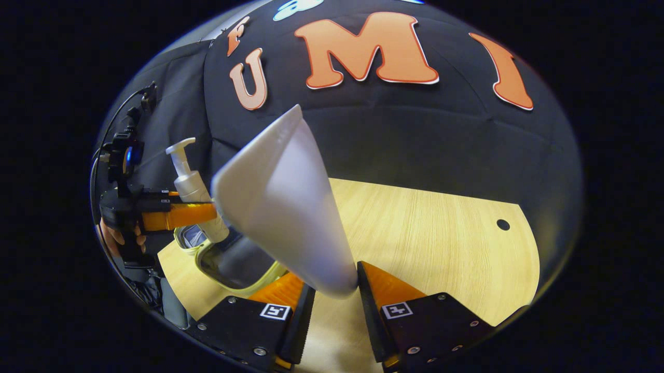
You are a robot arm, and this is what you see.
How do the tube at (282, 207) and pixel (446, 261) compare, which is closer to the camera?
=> the tube at (282, 207)
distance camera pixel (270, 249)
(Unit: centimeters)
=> 6.1 cm
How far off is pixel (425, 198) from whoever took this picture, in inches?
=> 18.2 in
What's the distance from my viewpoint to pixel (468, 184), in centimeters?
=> 40.8 cm
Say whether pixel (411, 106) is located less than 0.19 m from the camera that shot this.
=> no
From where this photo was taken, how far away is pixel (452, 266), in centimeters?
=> 25.2 cm
